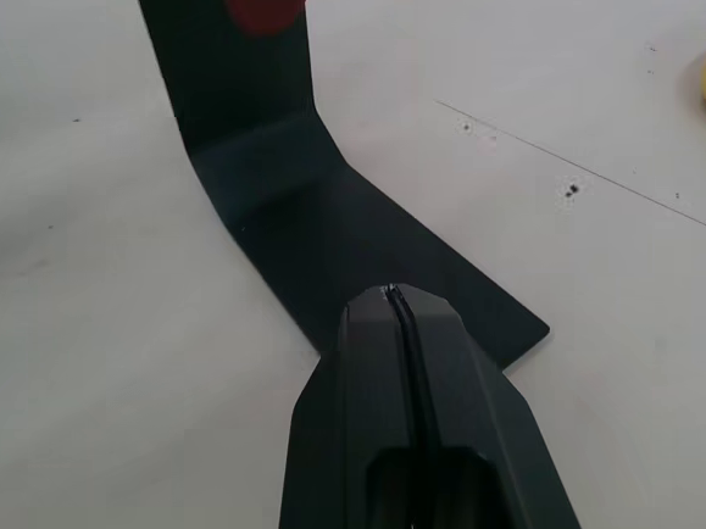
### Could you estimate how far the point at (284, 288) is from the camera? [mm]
141 mm

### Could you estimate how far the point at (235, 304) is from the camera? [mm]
142 mm

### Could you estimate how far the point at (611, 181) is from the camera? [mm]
173 mm

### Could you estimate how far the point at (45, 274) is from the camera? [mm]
149 mm

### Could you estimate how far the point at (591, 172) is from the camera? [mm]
176 mm

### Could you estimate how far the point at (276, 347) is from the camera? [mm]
132 mm

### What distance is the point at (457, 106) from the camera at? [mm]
205 mm

